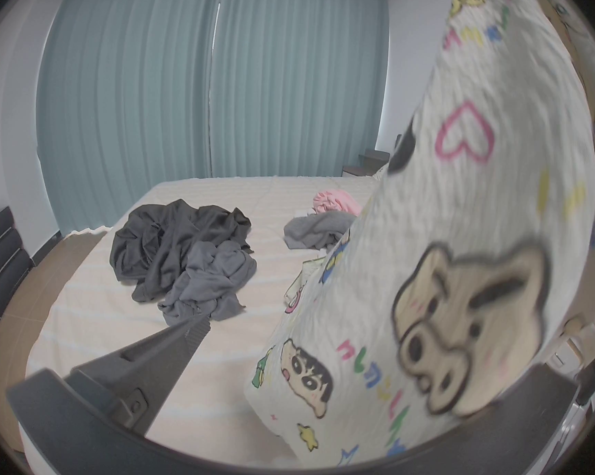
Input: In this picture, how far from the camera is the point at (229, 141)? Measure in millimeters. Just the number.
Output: 1219
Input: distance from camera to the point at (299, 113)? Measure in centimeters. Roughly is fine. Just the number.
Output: 130
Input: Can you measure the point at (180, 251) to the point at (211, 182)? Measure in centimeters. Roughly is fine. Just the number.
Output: 82
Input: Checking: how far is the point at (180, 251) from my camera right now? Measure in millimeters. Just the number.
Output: 310
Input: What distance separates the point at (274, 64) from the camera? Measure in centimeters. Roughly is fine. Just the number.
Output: 101
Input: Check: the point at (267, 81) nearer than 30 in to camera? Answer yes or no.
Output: no
